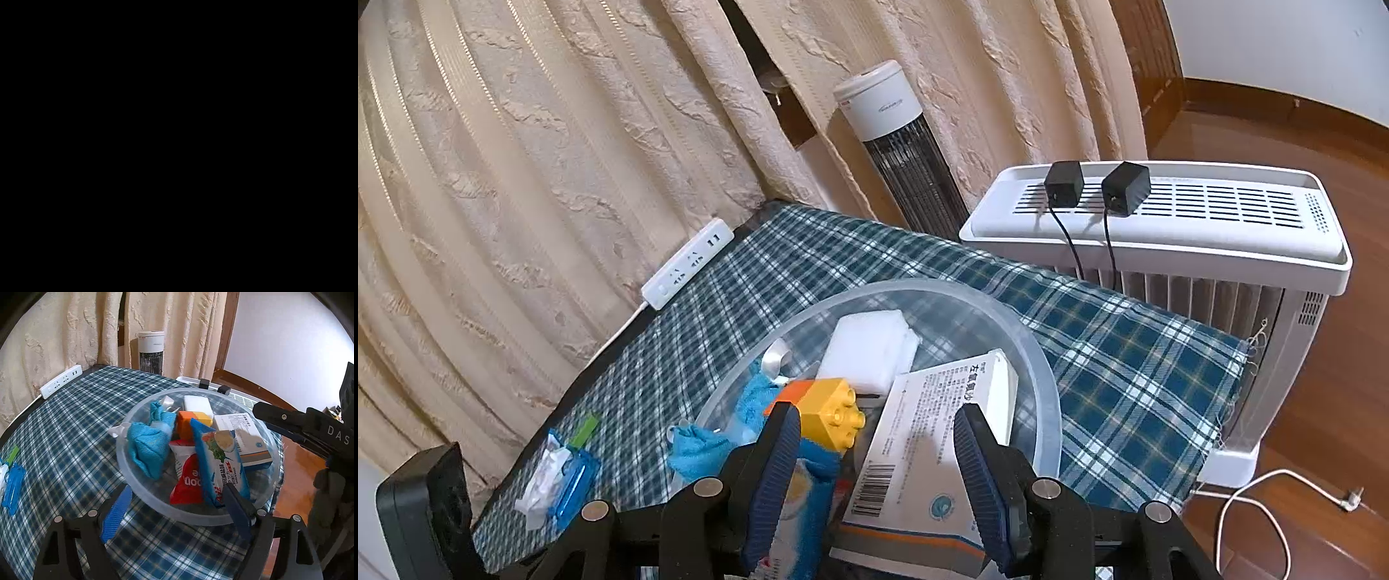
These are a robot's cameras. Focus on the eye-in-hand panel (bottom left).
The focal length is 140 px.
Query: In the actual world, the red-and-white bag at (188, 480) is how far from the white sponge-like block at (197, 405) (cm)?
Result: About 13.0 cm.
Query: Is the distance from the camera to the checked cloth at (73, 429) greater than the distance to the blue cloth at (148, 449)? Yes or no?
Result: Yes.
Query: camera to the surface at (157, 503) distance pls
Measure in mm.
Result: About 112 mm.
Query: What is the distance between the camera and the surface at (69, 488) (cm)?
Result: About 13.6 cm.
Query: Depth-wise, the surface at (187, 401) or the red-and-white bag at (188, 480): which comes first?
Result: The red-and-white bag at (188, 480).
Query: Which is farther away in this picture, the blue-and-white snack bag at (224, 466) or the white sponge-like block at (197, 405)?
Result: The white sponge-like block.
